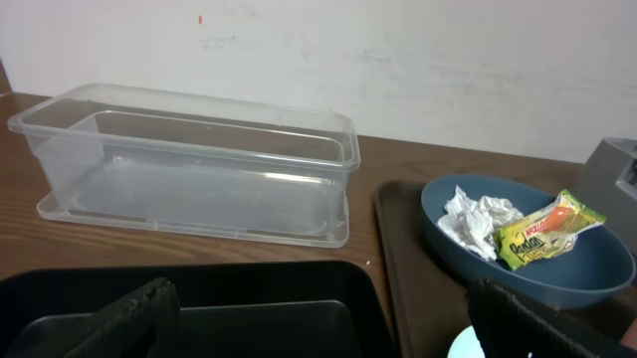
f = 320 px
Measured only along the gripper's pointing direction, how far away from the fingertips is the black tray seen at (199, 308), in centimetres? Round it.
Roughly 12 centimetres
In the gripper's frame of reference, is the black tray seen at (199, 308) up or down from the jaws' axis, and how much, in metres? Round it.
Down by 0.14 metres
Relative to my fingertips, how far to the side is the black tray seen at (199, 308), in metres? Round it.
Left by 0.10 metres
